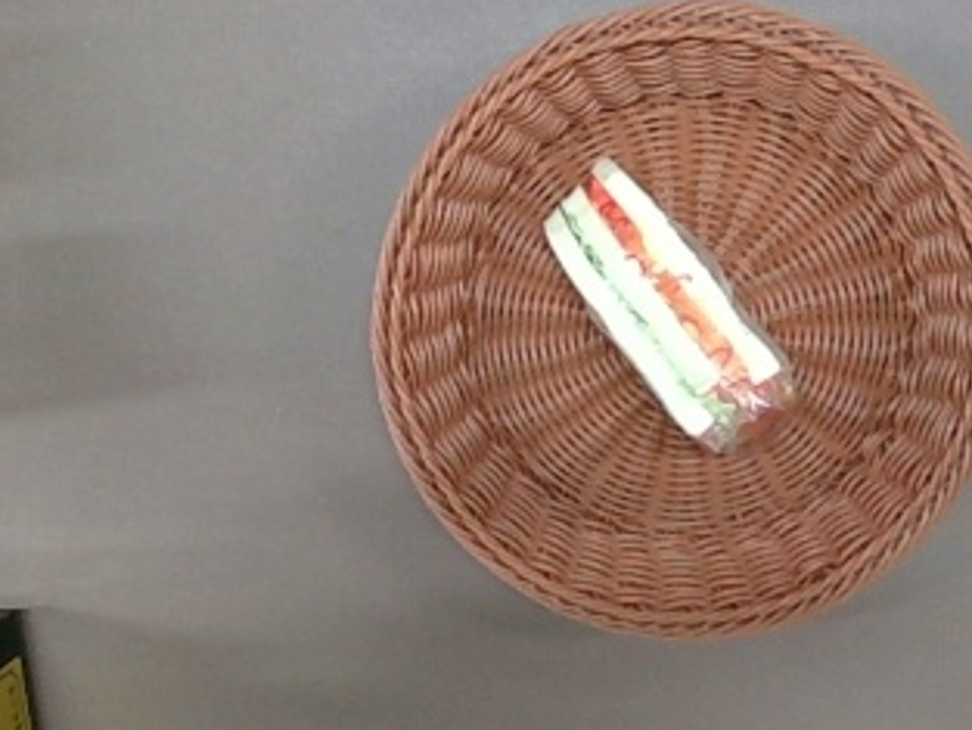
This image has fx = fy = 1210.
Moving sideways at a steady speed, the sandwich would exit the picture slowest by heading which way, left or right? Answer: Left.
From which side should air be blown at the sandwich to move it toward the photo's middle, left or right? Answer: Right.
